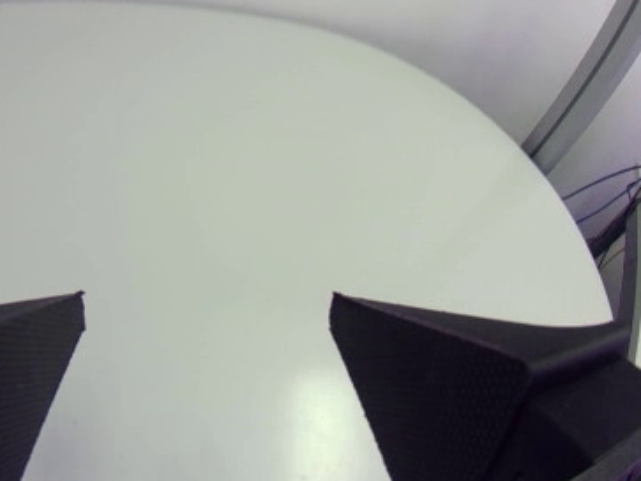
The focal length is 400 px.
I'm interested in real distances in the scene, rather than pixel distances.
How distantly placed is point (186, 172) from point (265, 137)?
10.5cm

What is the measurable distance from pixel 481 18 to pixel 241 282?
2.165 feet

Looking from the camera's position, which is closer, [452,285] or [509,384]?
[509,384]

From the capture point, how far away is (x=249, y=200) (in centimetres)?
38.1

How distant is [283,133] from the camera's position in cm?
44.5

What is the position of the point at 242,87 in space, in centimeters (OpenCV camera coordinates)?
(-9.1, -19.0, 46.8)

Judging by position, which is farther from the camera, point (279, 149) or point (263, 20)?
point (263, 20)

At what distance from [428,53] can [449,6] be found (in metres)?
0.11

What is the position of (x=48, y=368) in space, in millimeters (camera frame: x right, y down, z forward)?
(-63, 34, 78)

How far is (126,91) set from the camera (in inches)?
16.02

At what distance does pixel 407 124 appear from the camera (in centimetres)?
53.4

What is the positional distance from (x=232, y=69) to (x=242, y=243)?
0.861ft

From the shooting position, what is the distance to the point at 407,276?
398 mm

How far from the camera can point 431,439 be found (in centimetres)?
7.4

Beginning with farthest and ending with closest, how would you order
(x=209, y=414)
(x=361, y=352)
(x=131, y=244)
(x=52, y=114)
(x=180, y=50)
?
(x=180, y=50), (x=52, y=114), (x=131, y=244), (x=209, y=414), (x=361, y=352)

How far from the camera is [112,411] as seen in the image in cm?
24.4

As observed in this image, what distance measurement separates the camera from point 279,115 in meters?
0.46

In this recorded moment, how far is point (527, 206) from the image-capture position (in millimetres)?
536

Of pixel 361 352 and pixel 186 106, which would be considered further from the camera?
pixel 186 106

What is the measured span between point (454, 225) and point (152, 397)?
0.36 m

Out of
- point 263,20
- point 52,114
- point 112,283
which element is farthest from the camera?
point 263,20

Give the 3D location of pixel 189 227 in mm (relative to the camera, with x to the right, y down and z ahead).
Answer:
(-116, -11, 345)

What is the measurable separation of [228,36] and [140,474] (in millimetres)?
556
